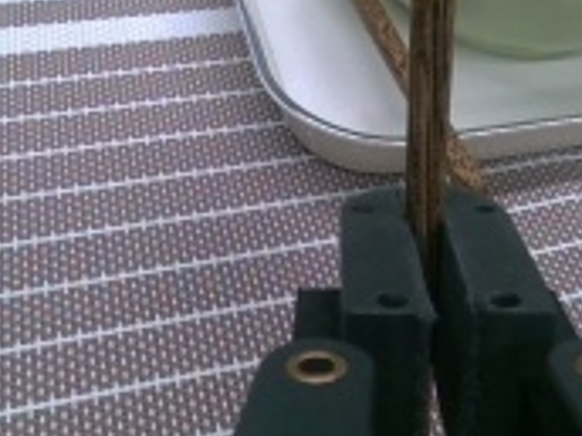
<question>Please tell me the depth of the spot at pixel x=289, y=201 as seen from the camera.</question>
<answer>It's 171 mm away.</answer>
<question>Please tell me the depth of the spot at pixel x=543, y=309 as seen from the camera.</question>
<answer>It's 75 mm away.</answer>
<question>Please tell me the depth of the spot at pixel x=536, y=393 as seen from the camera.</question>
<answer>It's 73 mm away.</answer>
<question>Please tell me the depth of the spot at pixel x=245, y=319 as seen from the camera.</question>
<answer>It's 151 mm away.</answer>
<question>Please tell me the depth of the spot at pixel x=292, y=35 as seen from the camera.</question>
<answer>It's 203 mm away.</answer>
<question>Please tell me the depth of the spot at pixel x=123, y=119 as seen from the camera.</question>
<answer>It's 184 mm away.</answer>
